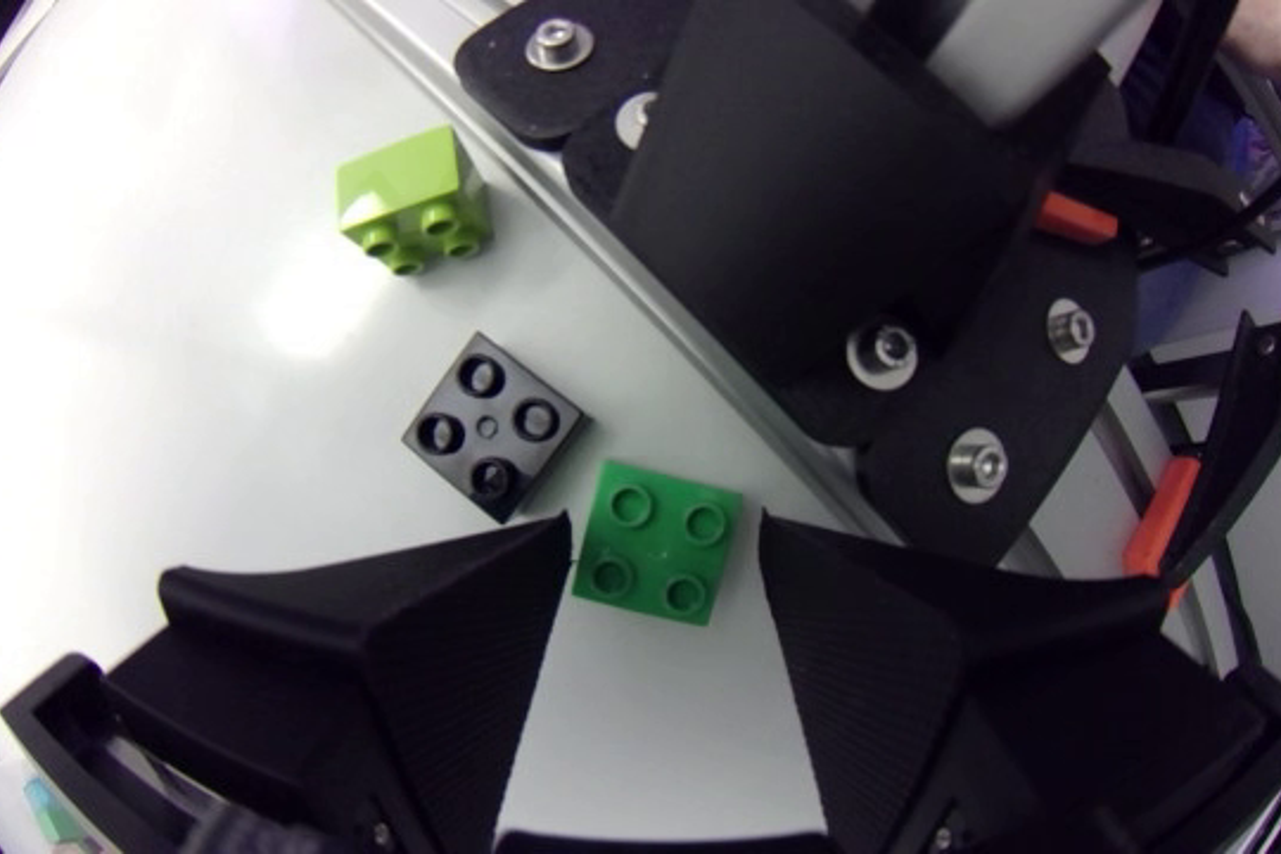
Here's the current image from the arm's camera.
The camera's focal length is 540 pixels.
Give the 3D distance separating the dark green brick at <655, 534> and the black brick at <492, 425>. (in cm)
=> 4.3cm
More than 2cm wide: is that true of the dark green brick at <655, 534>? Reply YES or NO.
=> YES
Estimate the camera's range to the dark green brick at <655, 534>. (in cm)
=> 11.3cm
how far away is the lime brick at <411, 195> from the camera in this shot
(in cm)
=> 10.7cm
